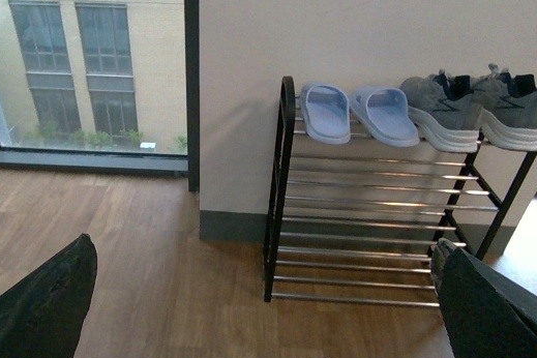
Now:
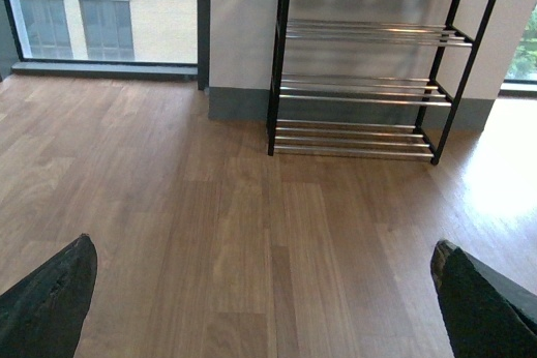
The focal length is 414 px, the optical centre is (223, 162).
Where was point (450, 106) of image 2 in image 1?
hidden
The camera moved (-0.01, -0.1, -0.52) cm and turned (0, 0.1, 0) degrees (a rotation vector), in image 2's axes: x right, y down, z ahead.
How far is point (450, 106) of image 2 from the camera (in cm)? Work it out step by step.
Match in image 1: hidden, so can't triangulate
Depth by eye ~ 116.7 cm
